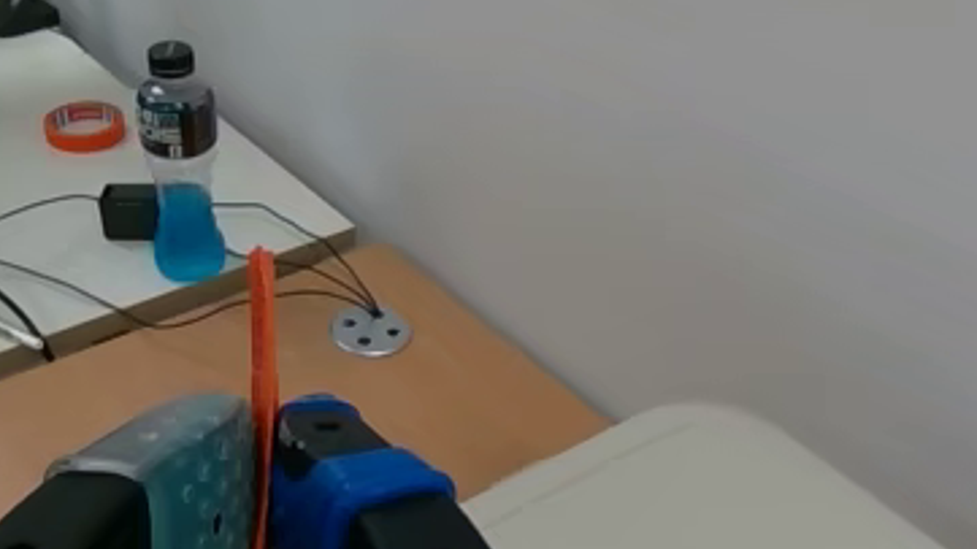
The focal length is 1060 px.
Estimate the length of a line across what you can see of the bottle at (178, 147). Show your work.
Physical span ~ 22.8 cm
Opposite edges: (171, 41), (189, 281)
Span in the image = sqrt((189 - 171)**2 + (281 - 41)**2) = 241 px
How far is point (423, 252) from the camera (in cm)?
104.7
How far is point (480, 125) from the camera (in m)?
0.898
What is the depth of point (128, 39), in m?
1.420
